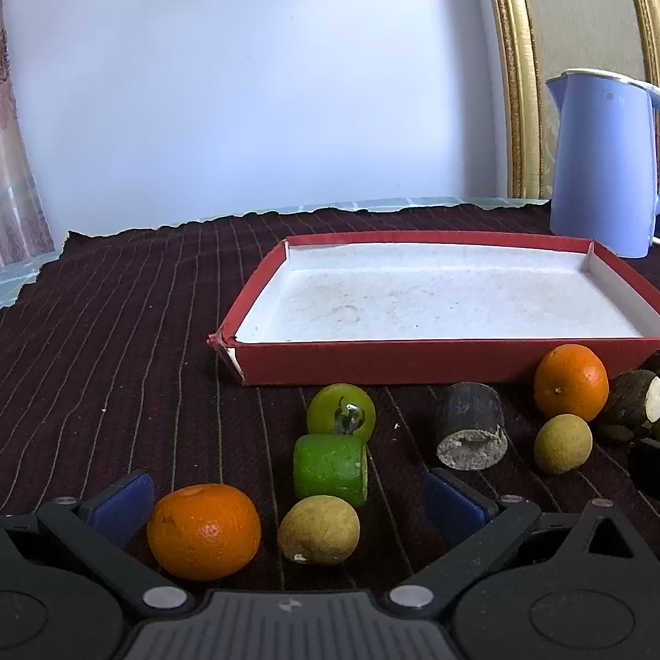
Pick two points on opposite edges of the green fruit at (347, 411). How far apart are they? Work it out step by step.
Real size ≈ 3.2 cm
Edge pixels: (308, 405), (376, 416)
Size in the image = √((376 − 308)² + (416 − 405)²) = 69 px
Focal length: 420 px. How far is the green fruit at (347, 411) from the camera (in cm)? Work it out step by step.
Distance from the camera = focal length × real size ÷ size in the image = 420 × 3.2 ÷ 69 = 19.5 cm
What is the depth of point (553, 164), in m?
0.646
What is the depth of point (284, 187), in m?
0.901
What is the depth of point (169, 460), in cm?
21.2
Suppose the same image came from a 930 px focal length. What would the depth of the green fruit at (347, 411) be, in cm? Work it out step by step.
Distance from the camera = focal length × real size ÷ size in the image = 930 × 3.2 ÷ 69 = 43.1 cm
